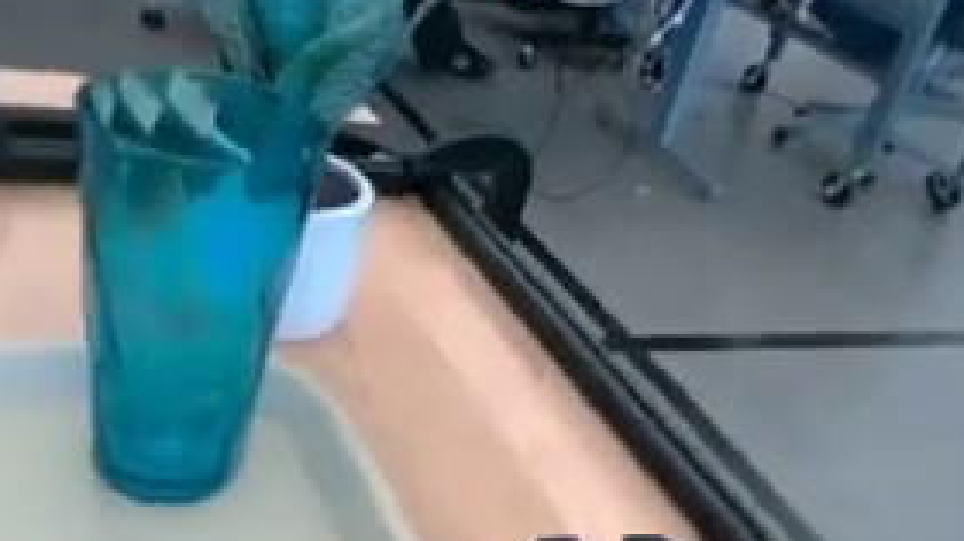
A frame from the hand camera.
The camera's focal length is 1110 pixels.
Q: Would a gripper starting at the right edge of the image have less or more risk of hitting the cup than one at the left edge?
A: less
Q: If you swept your gaze across the photo from one side edge to the other, which edge, right or left, should you start from to reach the cup as early as possible?
A: left
Q: Which is safer from a crop that removes the top part of the photo, the plant or the cup?
A: the cup
Q: Someone directly behind the camera, looking where it looks, wants to face the plant. Should they turn right or left?
A: left
Q: Going by the picture, should the plant be shifted left or right to make it more off-centre?
A: left
